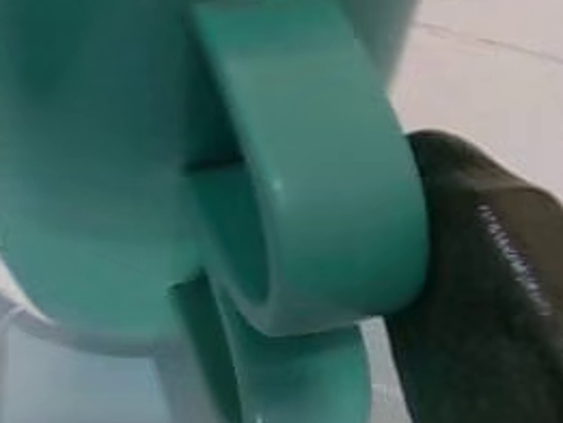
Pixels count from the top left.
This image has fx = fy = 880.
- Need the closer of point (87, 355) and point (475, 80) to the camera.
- point (87, 355)
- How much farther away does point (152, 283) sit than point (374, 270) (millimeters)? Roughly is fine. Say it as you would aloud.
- forty-five millimetres
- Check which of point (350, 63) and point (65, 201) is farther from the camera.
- point (65, 201)
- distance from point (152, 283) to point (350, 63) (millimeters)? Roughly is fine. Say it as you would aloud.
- fifty-four millimetres
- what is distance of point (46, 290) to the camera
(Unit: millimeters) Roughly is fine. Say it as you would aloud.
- one hundred thirty-seven millimetres
